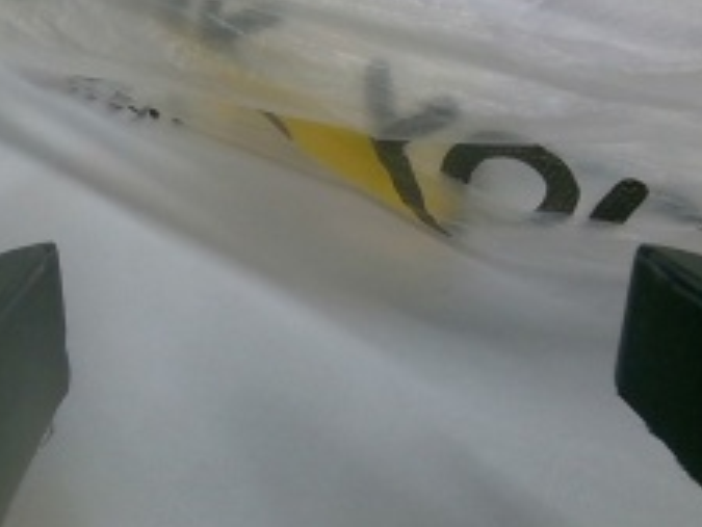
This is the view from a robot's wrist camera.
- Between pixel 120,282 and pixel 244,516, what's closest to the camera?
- Closer: pixel 244,516
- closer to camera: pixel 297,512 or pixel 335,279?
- I'd say pixel 297,512.
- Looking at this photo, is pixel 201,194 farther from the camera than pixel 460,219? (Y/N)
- Y
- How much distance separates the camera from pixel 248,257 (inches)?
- That's 7.0 inches.
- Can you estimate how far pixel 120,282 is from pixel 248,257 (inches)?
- Estimated: 1.4 inches.
